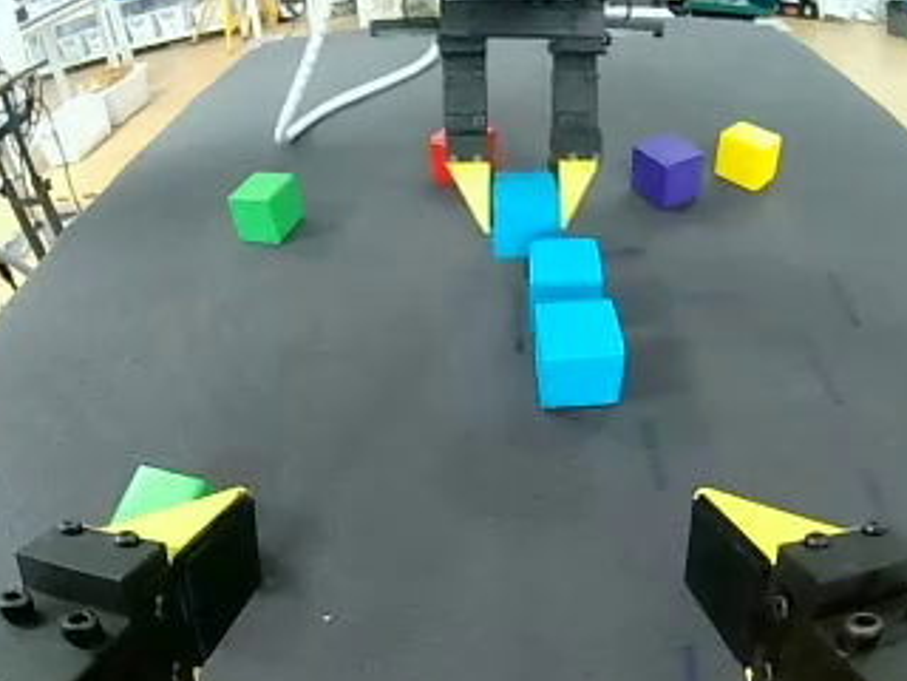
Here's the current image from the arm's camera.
If the robot must leave behind whichever item appears nearer the bottom of the photo, which of the blue cube at pixel (579,350) or the purple cube at pixel (667,165) does it take? -> The purple cube
Which side should I shove the purple cube at pixel (667,165) from, right or left, so it slides out of the frame across the closer side edge? -> Left
Dragging both straight at the camera, does the blue cube at pixel (579,350) reach it after the purple cube at pixel (667,165)? -> No
Going to the green cube at pixel (265,208) after the blue cube at pixel (579,350), would the gripper head left or right? -> Left
After rotating the image 180 degrees, is the green cube at pixel (265,208) on the left or right of the purple cube at pixel (667,165)? -> Right
